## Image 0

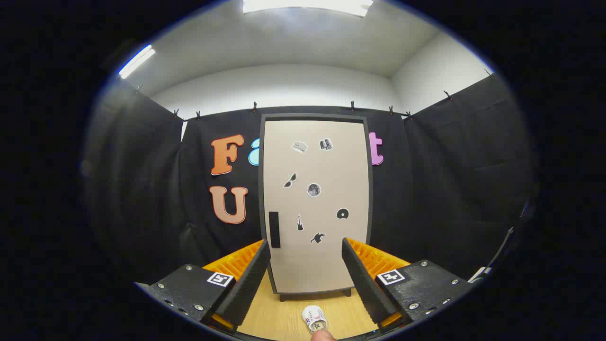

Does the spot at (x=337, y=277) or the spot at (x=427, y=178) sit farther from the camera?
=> spot at (x=427, y=178)
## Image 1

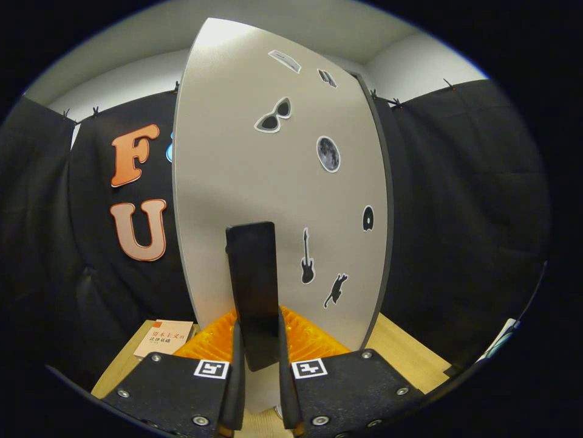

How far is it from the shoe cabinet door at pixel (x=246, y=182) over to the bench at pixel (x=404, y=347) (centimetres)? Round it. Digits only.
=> 70
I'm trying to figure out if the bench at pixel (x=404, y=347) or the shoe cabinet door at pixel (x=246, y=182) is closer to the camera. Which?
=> shoe cabinet door
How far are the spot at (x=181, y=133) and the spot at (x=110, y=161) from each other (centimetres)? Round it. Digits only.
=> 81
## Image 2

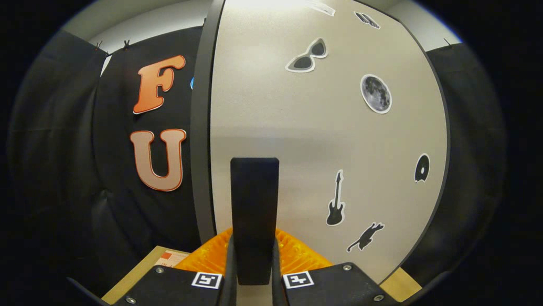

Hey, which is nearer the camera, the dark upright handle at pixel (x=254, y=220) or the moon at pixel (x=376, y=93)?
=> dark upright handle
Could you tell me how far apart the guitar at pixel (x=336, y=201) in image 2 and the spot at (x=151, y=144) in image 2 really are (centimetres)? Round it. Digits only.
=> 66
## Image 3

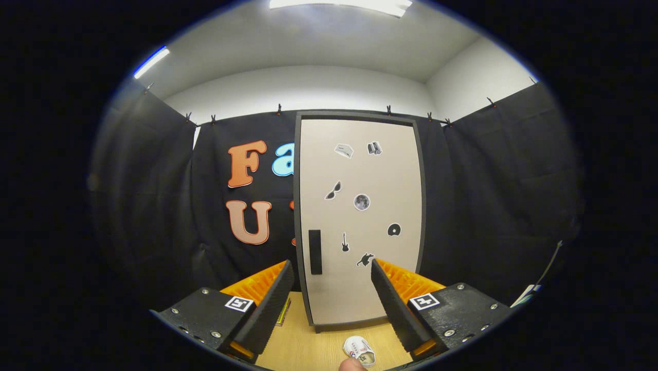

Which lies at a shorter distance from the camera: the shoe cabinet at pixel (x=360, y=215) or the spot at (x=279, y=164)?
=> shoe cabinet at pixel (x=360, y=215)
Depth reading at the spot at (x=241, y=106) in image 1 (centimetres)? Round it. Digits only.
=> 14
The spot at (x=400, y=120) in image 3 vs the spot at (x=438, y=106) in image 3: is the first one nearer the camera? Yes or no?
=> Yes
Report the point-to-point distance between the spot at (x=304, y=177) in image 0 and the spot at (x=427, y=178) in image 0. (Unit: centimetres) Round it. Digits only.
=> 103
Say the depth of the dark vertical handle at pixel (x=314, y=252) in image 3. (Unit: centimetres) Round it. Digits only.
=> 37
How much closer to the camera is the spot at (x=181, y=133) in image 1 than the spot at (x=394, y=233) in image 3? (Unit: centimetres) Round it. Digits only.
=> 30
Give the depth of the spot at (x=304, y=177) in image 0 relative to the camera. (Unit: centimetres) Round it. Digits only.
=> 45
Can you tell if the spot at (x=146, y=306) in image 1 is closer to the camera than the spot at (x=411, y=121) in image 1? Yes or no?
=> Yes
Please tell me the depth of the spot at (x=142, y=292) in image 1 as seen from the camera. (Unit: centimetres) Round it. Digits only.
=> 58
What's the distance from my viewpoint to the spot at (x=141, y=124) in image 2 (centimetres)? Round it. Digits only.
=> 54
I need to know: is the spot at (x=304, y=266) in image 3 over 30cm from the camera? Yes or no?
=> Yes
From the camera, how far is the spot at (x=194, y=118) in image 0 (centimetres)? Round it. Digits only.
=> 94
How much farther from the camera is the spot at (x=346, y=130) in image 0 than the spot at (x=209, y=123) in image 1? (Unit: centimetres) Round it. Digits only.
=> 35
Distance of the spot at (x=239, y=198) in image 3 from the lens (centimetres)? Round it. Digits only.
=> 82
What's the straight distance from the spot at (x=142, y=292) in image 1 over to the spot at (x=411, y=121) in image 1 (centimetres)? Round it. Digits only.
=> 168
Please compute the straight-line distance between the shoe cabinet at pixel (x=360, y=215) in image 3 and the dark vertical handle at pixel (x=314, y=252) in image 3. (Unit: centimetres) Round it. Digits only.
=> 15
